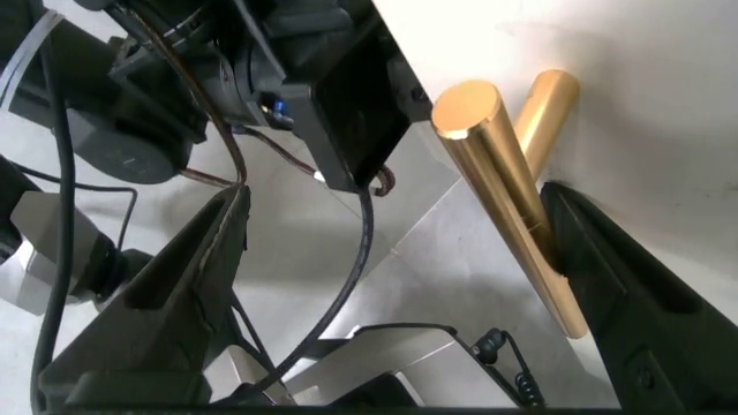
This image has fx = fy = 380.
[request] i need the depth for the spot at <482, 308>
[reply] approximately 74.1 cm
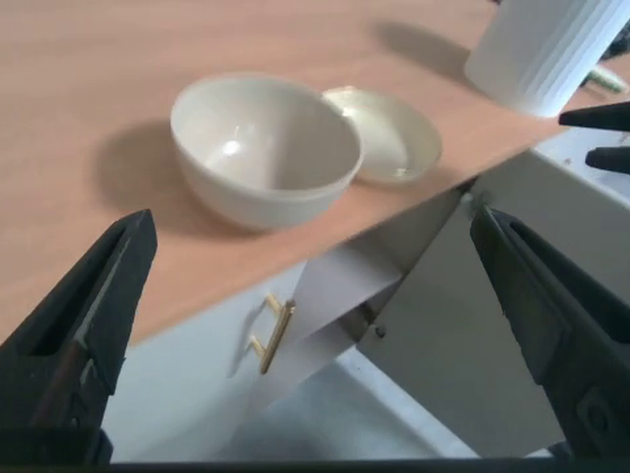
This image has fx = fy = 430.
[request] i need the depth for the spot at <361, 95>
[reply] approximately 48.6 cm
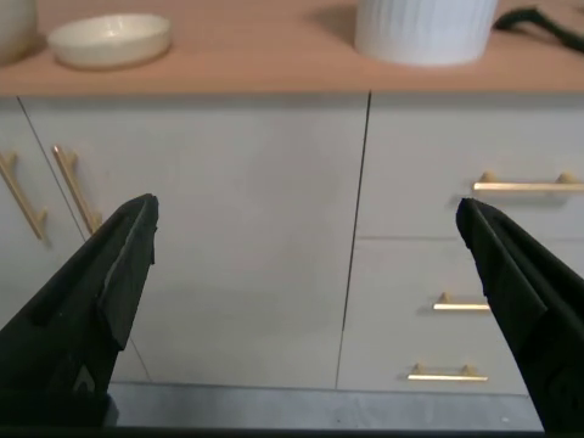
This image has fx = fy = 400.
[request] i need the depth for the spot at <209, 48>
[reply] approximately 45.9 cm
